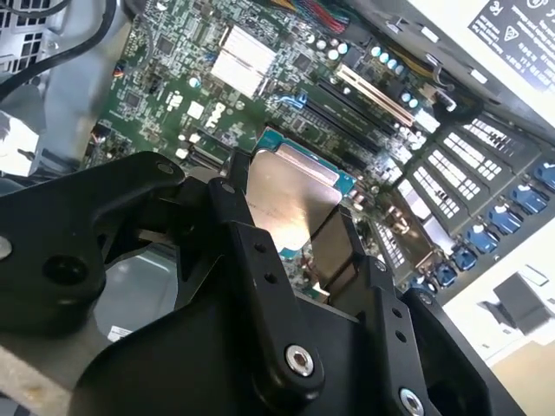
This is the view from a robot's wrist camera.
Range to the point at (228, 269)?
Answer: In this image, the depth of the point at (228, 269) is roughly 8.3 cm.
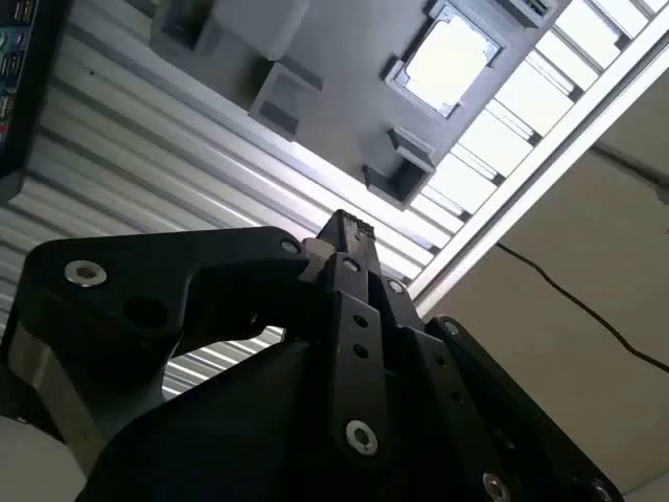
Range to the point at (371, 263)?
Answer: In this image, the depth of the point at (371, 263) is roughly 13.3 cm.
